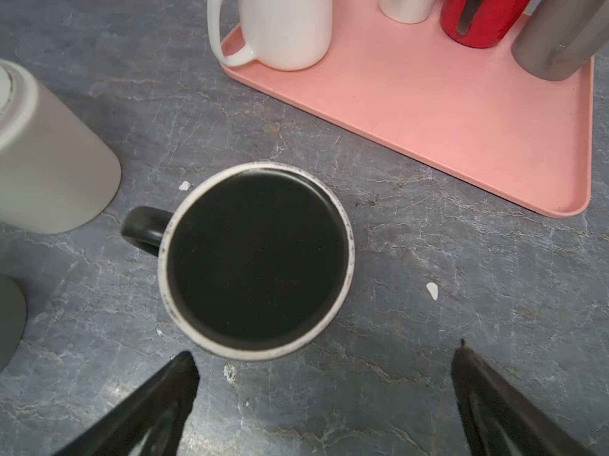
[request] Holding the camera still, in which sideways direction must the pink tray at (447, 102) be moved to be centred in the image?
[reply] left
[request] gripper needs to avoid the white mug at (284, 27) — move left or right?
[reply] right
[request] Tell me whether the pink tray at (447, 102) needs to go down or up in the image to reach the white mug at (284, 27).
[reply] up
